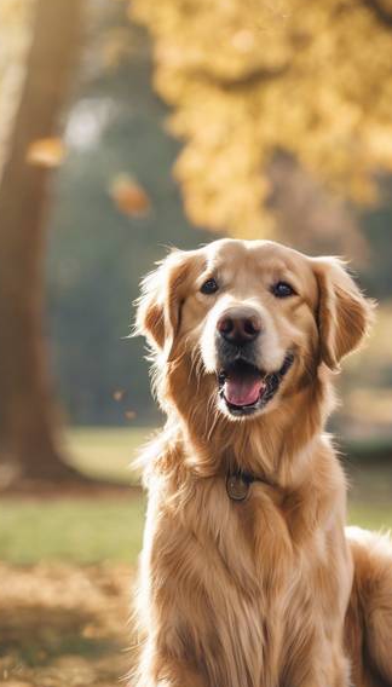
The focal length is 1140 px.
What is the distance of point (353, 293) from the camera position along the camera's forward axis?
12.3ft

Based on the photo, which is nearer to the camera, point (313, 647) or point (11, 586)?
point (313, 647)

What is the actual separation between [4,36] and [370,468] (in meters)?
13.1

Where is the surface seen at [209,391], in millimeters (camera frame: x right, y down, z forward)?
(43, 146, 3468)

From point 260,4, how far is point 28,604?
11293 millimetres

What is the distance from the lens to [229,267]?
3.51 meters

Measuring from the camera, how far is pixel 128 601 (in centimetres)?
661

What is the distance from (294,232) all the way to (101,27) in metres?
7.00

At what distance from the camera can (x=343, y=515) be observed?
3440mm

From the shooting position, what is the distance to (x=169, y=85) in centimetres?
1738

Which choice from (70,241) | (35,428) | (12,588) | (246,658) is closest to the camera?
(246,658)

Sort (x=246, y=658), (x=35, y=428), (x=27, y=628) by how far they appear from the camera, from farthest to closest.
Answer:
1. (x=35, y=428)
2. (x=27, y=628)
3. (x=246, y=658)

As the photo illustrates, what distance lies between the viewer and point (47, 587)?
23.4 ft

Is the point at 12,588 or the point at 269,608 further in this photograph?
the point at 12,588

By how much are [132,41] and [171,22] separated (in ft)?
27.6

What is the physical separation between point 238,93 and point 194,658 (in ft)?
48.8

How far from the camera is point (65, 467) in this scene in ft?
41.1

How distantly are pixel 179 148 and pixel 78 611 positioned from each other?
99.2 ft

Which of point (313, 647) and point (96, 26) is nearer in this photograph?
point (313, 647)

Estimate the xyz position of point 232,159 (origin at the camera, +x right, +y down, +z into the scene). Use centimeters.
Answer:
(58, -290, 1799)

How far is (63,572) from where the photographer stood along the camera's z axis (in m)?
7.73

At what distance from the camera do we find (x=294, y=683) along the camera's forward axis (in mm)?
3222

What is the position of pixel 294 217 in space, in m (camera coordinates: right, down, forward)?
(2.56, -3.28, 29.54)
